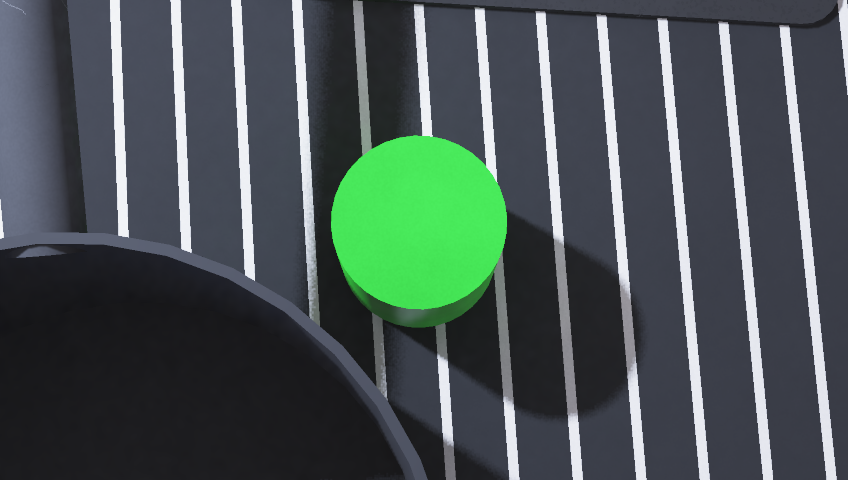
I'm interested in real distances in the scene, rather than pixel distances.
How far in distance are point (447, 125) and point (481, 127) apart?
0.011 meters

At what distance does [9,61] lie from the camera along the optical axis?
399 millimetres

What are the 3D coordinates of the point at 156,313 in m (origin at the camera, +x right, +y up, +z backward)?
(-0.088, -0.024, -0.509)

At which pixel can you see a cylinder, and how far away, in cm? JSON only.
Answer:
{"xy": [418, 230], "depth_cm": 46.0}

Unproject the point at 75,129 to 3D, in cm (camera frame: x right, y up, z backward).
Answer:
(-9.2, 2.9, -40.9)

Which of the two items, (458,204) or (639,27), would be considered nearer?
(458,204)

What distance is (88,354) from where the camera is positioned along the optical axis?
1.662 ft

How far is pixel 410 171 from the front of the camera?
1.516 feet

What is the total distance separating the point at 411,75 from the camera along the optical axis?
20.69 inches

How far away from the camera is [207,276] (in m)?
0.412

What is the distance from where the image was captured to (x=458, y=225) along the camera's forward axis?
1.509 ft

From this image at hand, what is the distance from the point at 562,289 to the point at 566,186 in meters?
0.035

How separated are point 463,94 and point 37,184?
172mm

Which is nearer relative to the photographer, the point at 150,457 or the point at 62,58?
the point at 62,58

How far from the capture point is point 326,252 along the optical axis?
1.693 ft

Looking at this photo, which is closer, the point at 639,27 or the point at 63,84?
the point at 63,84

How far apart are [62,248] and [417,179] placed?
11.1cm

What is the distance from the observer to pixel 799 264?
1.694ft
